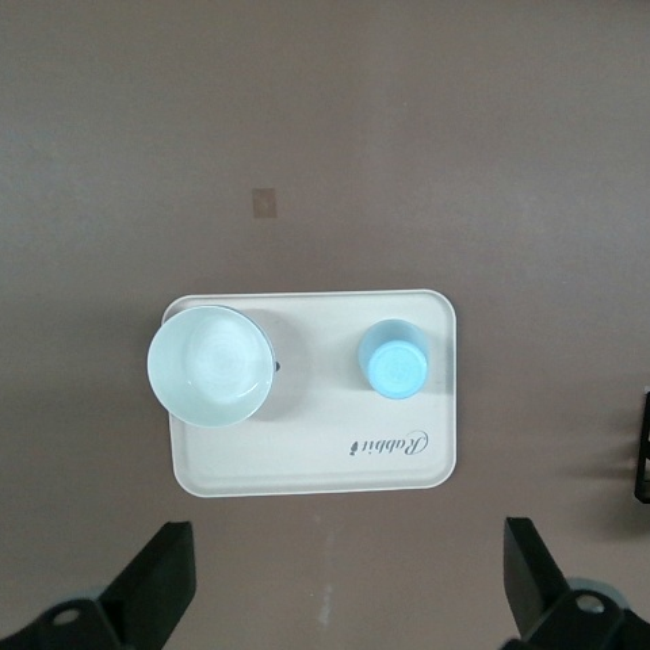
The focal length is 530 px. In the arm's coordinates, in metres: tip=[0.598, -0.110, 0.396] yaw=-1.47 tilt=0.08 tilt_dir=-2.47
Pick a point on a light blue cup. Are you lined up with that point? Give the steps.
Light blue cup: pixel (394, 345)
Going straight down, the gripper lands at: (359, 330)
Gap right in the picture ≈ 0.033 m
Gap up in the picture ≈ 0.000 m
Picture right, in the arm's axes = (cos(yaw), sin(yaw)) = (cos(-1.47), sin(-1.47)) = (0.101, -0.995)
Picture up, in the arm's axes = (-sin(yaw), cos(yaw)) = (0.995, 0.101)
Move = gap right · picture right + gap up · picture up = 0.033 · (0.101, -0.995) + 0.000 · (0.995, 0.101) = (0.003, -0.033) m
Target = tip + move = (0.598, -0.110) + (0.003, -0.033) = (0.601, -0.143) m
Distance to move = √(0.003² + (-0.033)²) = 0.033 m
Lined up (within 0.02 m)? 0.033 ≥ 0.02, so no
